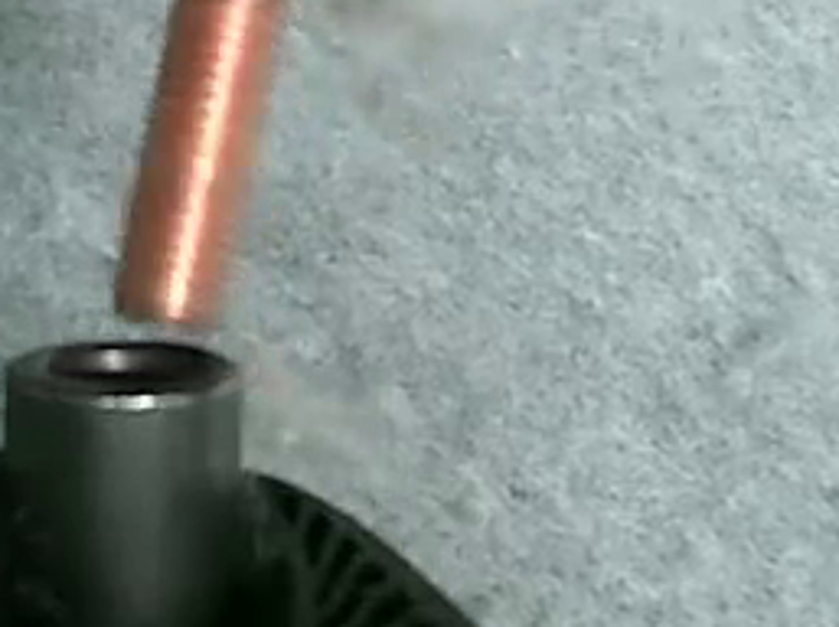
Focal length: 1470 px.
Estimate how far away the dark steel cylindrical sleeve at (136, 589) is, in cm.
11.6
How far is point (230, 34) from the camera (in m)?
0.112
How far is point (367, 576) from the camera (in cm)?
11.3
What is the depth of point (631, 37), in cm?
35.4
